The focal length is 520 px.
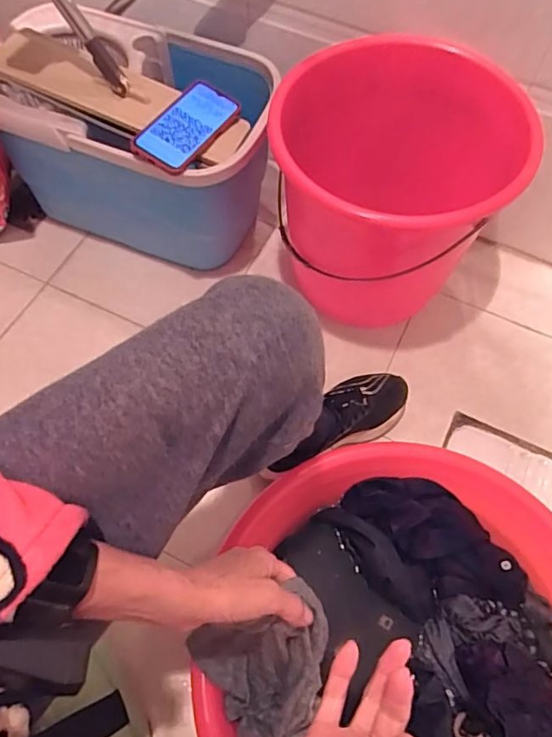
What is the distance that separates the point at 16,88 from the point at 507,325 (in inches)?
34.73

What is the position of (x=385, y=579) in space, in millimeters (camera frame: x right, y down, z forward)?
(128, 247, 604)

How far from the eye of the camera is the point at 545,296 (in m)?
0.98

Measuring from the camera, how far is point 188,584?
1.210ft

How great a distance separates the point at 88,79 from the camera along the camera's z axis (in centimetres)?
78.2

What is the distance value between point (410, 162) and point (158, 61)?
1.489 ft

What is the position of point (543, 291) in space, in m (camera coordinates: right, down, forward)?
(0.507, -0.144, 0.990)

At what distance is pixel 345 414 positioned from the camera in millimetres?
748

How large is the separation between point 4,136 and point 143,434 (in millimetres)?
731

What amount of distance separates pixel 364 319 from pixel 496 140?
33.1 cm

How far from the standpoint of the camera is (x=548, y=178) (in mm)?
864

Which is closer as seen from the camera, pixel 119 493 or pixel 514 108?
pixel 119 493

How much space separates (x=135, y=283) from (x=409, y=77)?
569 millimetres

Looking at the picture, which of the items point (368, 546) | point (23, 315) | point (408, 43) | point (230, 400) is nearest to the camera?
point (230, 400)

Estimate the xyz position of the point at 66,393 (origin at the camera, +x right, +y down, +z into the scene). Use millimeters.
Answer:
(-138, 17, 348)

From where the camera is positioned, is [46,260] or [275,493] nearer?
[275,493]

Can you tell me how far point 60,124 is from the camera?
2.561ft

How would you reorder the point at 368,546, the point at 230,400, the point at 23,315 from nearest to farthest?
the point at 230,400
the point at 368,546
the point at 23,315

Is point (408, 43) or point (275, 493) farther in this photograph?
point (408, 43)

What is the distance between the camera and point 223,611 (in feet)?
1.23

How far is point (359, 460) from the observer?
2.195 feet

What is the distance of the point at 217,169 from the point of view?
745mm

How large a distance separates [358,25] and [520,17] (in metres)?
0.23
